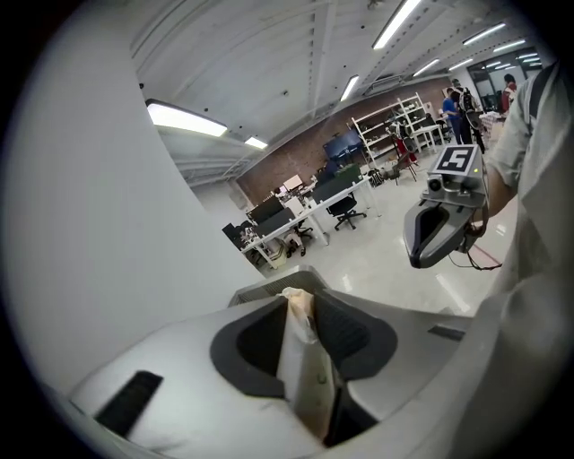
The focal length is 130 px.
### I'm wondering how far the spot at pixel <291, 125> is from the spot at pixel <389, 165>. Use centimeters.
329.1 cm.

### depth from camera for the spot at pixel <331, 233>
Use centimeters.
268.6 cm.

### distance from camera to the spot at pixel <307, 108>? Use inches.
123.0 in.

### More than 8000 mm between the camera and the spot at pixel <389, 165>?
Nope.

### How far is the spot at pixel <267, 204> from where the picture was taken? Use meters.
2.314 m.

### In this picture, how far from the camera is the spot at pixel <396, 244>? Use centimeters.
151.7 cm.

